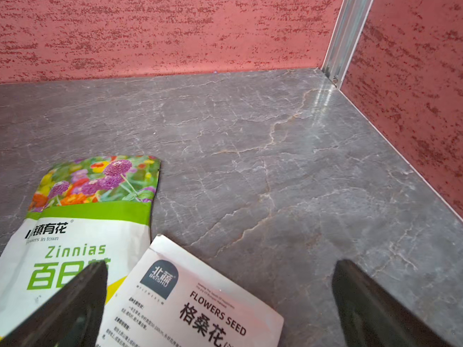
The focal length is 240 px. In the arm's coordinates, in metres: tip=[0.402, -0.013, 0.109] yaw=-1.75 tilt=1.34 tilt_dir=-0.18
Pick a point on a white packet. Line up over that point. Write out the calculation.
White packet: at (193, 310)
Where the gripper would land: (217, 340)
Gap right in the picture ≈ -0.017 m
Gap up in the picture ≈ 0.015 m
Picture right, in the arm's axes = (cos(yaw), sin(yaw)) = (cos(-1.75), sin(-1.75)) = (-0.178, -0.984)
Picture up, in the arm's axes = (-sin(yaw), cos(yaw)) = (0.984, -0.178)
Move = gap right × picture right + gap up × picture up = -0.017 × (-0.178, -0.984) + 0.015 × (0.984, -0.178) = (0.018, 0.014) m
New position = tip + move = (0.402, -0.013) + (0.018, 0.014) = (0.420, 0.001) m
Distance to move = √(0.018² + 0.014²) = 0.023 m
Already lined up (within 0.02 m)? 0.023 ≥ 0.02, so no
